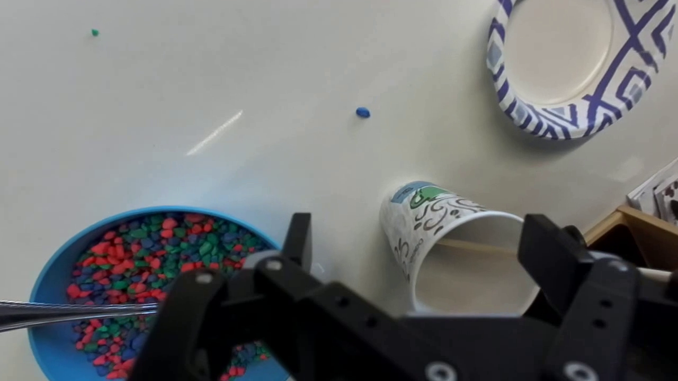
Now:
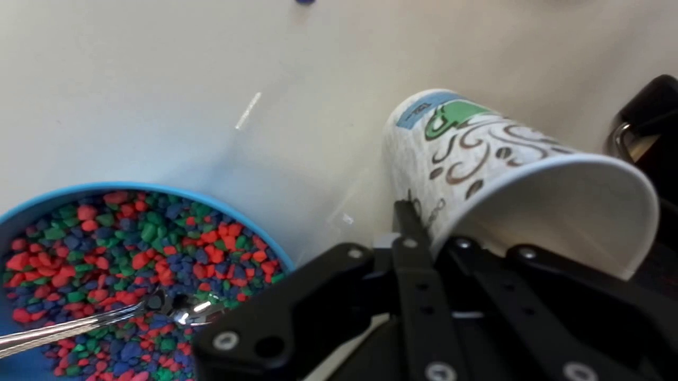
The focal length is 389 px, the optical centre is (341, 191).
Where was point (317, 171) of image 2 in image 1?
[330, 230]
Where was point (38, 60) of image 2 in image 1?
[160, 99]
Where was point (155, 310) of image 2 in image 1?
hidden
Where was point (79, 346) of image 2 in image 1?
[104, 327]
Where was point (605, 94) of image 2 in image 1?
hidden
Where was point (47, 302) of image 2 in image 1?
[97, 285]
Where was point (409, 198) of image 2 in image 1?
moved
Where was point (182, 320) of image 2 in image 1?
hidden
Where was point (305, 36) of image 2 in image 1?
[354, 137]
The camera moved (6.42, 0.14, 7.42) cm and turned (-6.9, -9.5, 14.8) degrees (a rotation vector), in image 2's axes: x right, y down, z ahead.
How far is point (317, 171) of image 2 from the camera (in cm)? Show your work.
Match in image 1: (330, 230)
Lens distortion: small
Corrected for the turn = (330, 230) rotated by (6.9, 9.5, -14.8) degrees = (398, 177)
Disparity in x = 398 − 317 = 81 px
Pixels from centre = 398 − 341 = 57 px
Depth = (focal length × move right − pixels from centre × move ahead) ÷ disparity = (389 × 6.42 − 57 × 7.42) ÷ 81 = (2497.38 − 422.94) ÷ 81 = 2074.44 ÷ 81 = 25.6 cm
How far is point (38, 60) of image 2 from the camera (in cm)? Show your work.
Match in image 1: (160, 99)
Lens distortion: small
Corrected for the turn = (160, 99) rotated by (6.9, 9.5, -14.8) degrees = (207, 96)
Disparity in x = 207 − 38 = 169 px
Pixels from centre = 207 − 341 = -134 px
Depth = (focal length × move right − pixels from centre × move ahead) ÷ disparity = (389 × 6.42 − (-134) × 7.42) ÷ 169 = (2497.38 − (-994.28)) ÷ 169 = 3491.66 ÷ 169 = 20.7 cm
